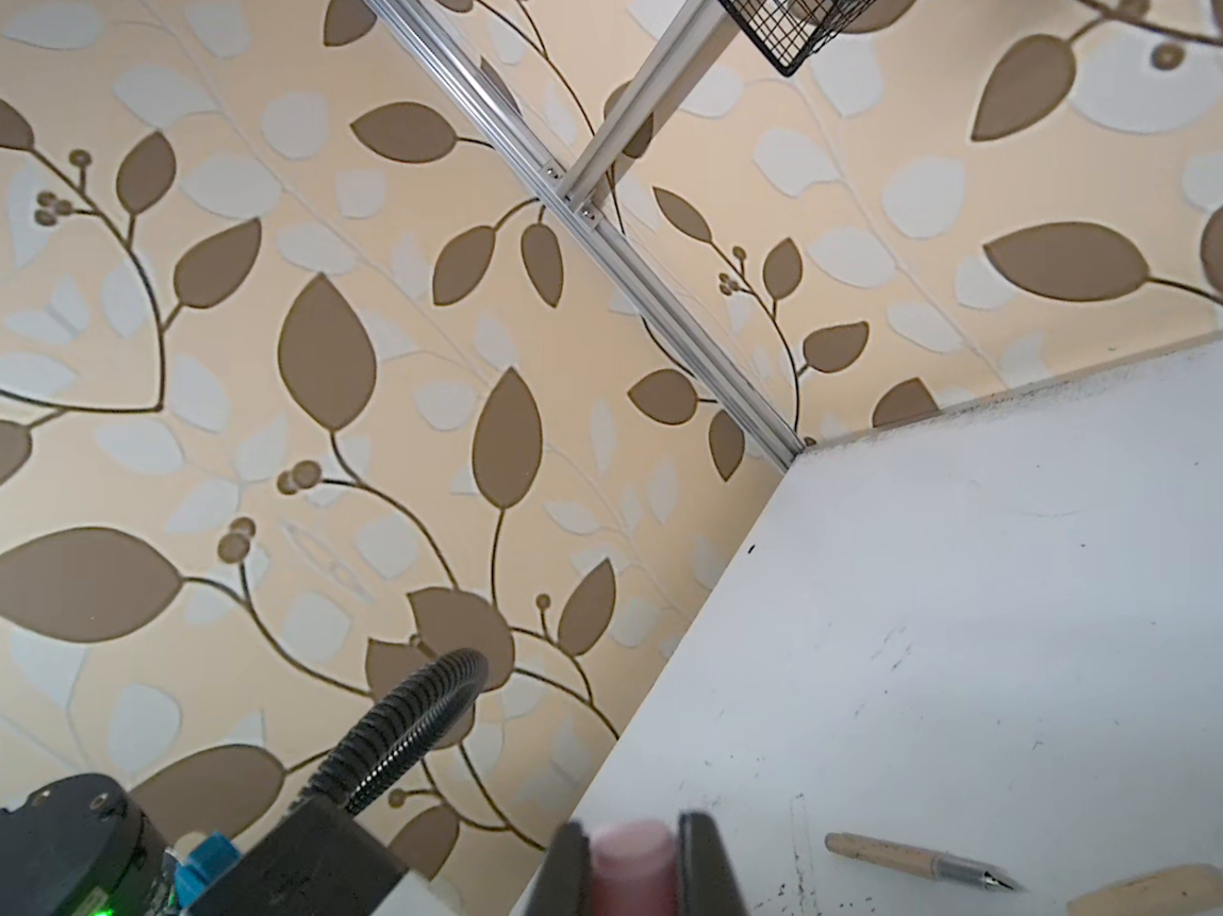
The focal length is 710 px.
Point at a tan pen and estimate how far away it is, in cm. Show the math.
Position in the image: (942, 866)
Opposite edges: (825, 843), (1011, 881)
Size in pixels = sqrt((1011 - 825)^2 + (881 - 843)^2) = 190 px
True size ≈ 11.0 cm
Distance = focal length * true size / size in pixels = 710 * 11.0 / 190 = 41.1 cm
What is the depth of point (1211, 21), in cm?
41.7
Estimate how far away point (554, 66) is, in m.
0.765
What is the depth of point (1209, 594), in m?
0.378
